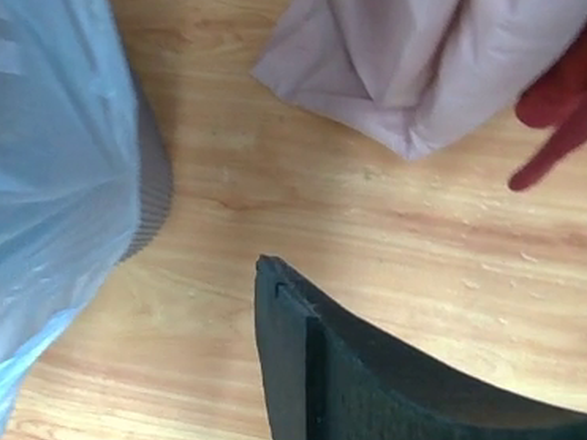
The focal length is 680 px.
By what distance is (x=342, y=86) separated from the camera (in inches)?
16.84

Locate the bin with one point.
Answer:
(152, 195)

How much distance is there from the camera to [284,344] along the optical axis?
11.9 centimetres

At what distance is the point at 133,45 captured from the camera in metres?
0.471

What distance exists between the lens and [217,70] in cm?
46.7

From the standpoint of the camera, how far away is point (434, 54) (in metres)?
0.291

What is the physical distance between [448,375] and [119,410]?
404 millimetres

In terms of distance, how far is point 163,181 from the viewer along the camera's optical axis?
0.444 metres

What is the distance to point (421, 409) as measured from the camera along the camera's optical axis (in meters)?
0.073

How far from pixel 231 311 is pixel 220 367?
0.124 feet

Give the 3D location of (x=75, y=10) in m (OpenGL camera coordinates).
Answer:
(-0.073, 0.071, -0.217)

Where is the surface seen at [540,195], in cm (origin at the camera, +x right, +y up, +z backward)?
(14.3, 1.6, -44.5)

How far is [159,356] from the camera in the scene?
1.494ft

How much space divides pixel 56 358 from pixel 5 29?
332 mm

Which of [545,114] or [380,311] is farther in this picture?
[380,311]

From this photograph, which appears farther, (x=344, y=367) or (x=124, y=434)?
(x=124, y=434)

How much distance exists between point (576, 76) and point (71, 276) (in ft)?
0.653

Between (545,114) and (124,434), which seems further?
(124,434)
